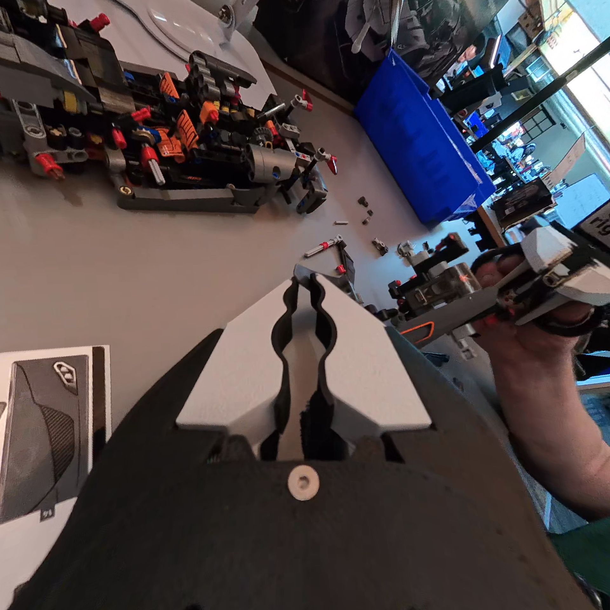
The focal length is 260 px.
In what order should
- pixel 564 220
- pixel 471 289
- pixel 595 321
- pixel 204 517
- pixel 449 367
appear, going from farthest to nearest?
pixel 564 220 > pixel 449 367 > pixel 595 321 > pixel 471 289 > pixel 204 517

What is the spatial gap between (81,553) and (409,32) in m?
0.683

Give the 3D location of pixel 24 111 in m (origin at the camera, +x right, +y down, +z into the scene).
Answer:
(-0.131, -0.090, 0.120)

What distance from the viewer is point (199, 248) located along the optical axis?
17.8 centimetres

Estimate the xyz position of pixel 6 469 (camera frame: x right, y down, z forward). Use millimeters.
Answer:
(-108, 60, 93)

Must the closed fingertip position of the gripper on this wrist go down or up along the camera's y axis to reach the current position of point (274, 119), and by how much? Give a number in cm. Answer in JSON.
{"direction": "up", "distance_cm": 17.5}

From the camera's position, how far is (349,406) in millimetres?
67

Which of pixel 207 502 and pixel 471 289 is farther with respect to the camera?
pixel 471 289

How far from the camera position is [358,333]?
3.62 inches

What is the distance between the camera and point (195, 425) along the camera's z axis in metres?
0.063

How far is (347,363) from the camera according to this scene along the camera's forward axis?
0.080 meters

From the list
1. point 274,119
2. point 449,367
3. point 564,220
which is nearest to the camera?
point 274,119

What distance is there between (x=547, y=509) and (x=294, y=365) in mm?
2493

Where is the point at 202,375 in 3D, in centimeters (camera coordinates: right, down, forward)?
(-3.0, 2.1, 7.6)

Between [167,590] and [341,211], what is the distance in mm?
329

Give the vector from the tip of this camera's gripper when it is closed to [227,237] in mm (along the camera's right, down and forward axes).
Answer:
(-60, -36, 44)

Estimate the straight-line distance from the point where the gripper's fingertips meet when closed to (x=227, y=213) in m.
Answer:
0.100

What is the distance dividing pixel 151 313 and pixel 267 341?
3.59 inches

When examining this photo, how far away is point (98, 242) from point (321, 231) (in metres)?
0.193

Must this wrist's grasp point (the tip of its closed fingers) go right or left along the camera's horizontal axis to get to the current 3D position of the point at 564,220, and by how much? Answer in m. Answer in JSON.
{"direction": "right", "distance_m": 4.011}

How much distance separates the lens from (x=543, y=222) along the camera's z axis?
20.9 cm

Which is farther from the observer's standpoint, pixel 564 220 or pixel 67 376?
pixel 564 220

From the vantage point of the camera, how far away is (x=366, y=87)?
0.499m

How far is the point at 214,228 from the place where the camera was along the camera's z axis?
0.632 ft

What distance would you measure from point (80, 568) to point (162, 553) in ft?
0.039

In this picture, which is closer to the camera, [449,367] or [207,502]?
[207,502]

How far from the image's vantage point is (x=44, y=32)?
12.9 cm
